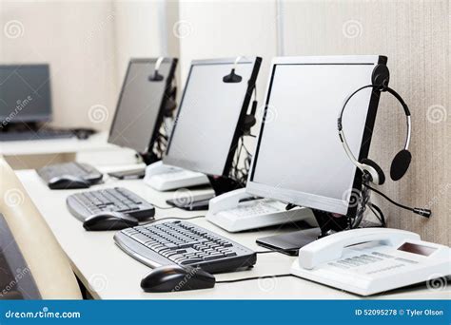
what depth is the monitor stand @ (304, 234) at 2.32 metres.
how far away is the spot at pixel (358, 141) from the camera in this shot 2.11 metres.
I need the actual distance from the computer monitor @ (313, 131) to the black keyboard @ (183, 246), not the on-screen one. 0.37 metres.
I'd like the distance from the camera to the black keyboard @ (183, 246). 2.14 metres.
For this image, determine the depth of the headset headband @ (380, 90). 2.11 metres.
